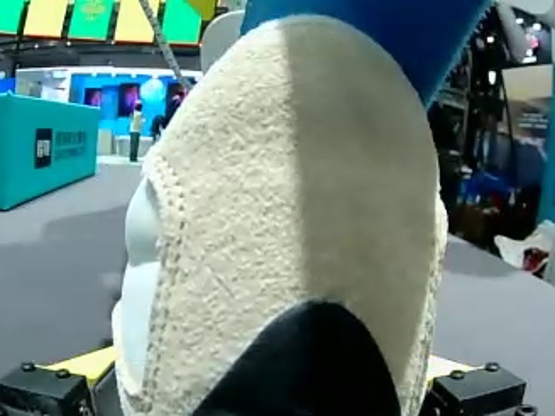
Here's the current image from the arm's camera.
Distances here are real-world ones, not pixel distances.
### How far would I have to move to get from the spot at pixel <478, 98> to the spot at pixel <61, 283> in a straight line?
Roughly 316.0 centimetres.

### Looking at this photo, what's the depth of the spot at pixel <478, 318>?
Roughly 22.3 centimetres.

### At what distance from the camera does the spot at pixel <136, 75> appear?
Roughly 439.5 centimetres.

